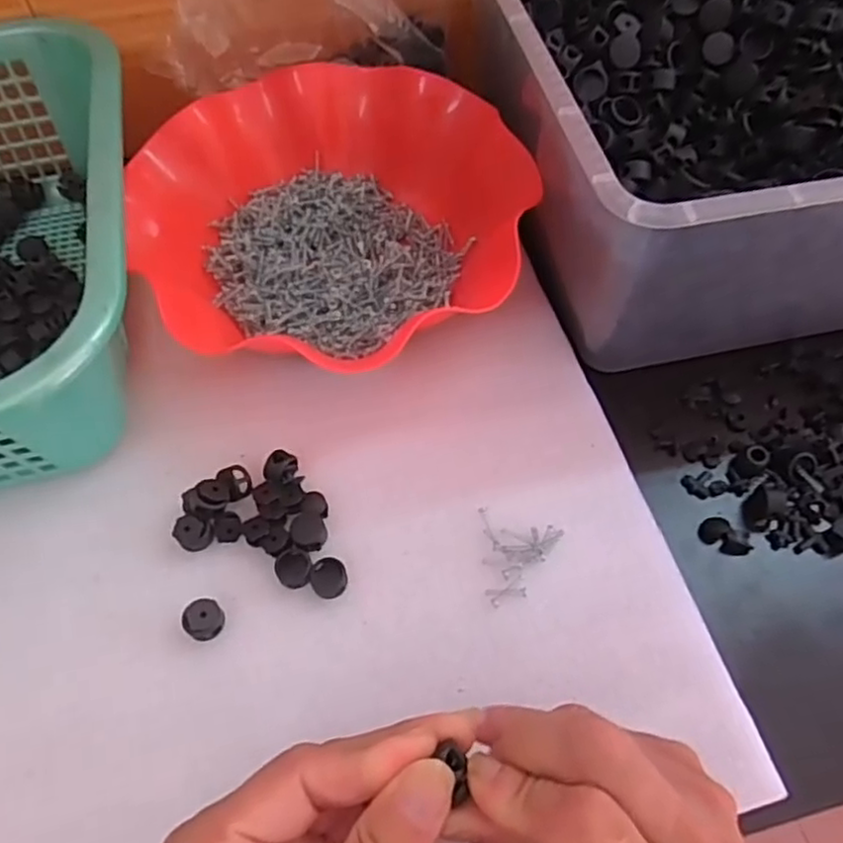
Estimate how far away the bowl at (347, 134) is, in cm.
39.5
